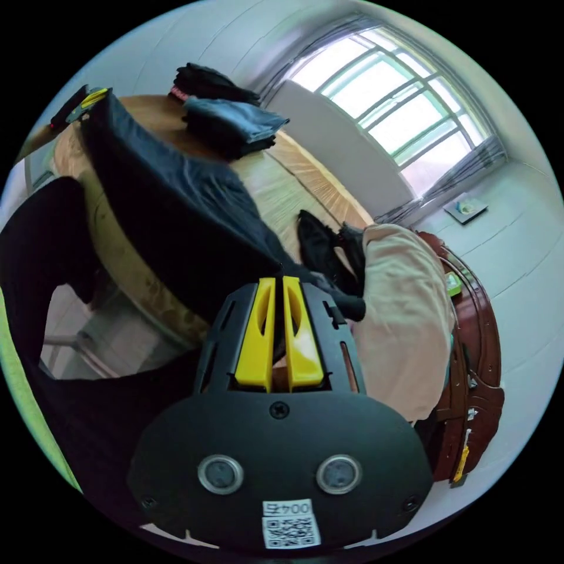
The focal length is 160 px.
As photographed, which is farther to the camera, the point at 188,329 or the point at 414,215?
the point at 414,215

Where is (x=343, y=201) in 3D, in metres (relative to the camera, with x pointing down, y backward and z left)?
(-0.616, -1.036, -0.433)

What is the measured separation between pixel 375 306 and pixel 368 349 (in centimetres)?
10.0

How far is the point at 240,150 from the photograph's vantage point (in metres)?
0.423

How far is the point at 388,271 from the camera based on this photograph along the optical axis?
403 mm

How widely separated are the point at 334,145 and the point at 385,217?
1029 millimetres

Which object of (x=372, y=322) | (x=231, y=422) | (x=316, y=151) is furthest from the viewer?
(x=316, y=151)

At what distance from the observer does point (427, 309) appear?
1.012 feet

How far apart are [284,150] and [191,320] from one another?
106.8 centimetres

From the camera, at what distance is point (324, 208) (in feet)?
2.348

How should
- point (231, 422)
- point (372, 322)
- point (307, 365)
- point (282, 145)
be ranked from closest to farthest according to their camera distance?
point (231, 422)
point (307, 365)
point (372, 322)
point (282, 145)

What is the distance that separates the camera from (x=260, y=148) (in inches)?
21.64

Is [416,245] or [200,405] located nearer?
[200,405]

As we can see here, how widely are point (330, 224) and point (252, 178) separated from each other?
0.375m

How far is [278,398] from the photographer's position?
0.049 m

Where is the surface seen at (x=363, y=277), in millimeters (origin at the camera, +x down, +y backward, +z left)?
(-33, -499, -263)

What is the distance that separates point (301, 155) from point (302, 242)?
3.292ft

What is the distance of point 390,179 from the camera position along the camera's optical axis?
1426 mm

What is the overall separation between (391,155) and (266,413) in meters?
2.356

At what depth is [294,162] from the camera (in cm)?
79.0

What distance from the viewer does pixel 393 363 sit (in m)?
0.277

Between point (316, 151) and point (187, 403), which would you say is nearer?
point (187, 403)

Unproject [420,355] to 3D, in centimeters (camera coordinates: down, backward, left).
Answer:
(15.1, -27.1, -30.8)
